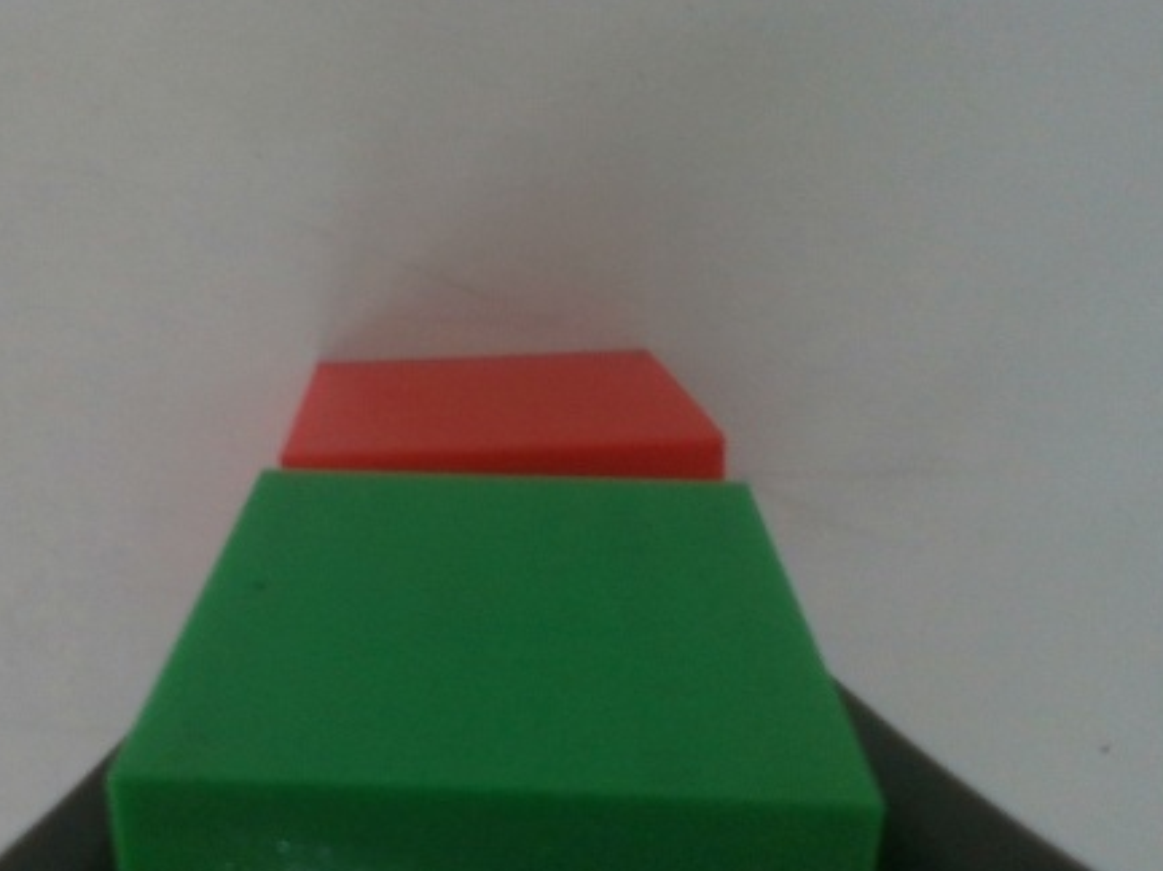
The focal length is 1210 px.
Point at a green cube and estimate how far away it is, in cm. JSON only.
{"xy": [498, 692], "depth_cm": 9.3}
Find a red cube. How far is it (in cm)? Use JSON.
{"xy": [503, 415], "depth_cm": 15.5}
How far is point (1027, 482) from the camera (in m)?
0.188
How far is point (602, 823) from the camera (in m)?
0.083
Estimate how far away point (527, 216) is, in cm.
17.5
